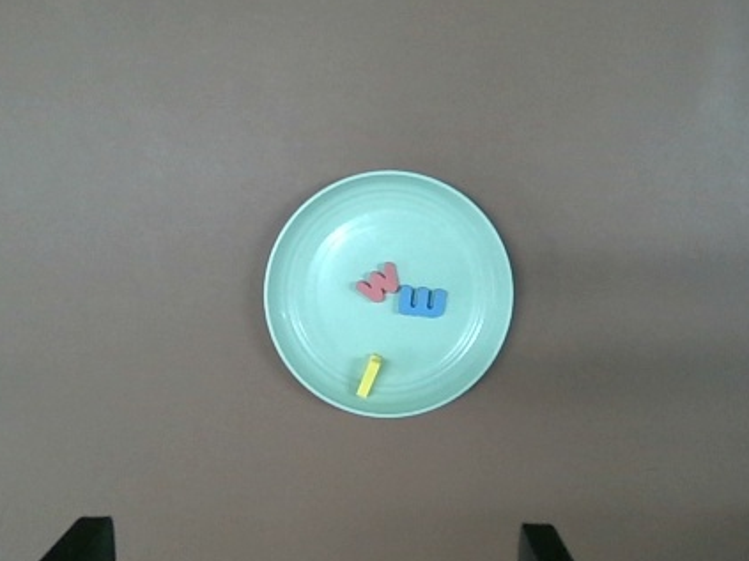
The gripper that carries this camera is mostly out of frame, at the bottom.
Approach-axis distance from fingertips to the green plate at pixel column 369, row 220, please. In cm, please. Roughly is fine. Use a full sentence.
The approach-axis offset between the TCP and the green plate at pixel column 369, row 220 is 41 cm.
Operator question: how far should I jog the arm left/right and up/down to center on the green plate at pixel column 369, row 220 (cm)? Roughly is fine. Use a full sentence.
The alignment correction needed for the green plate at pixel column 369, row 220 in the end effector's frame is 2 cm right and 9 cm up.
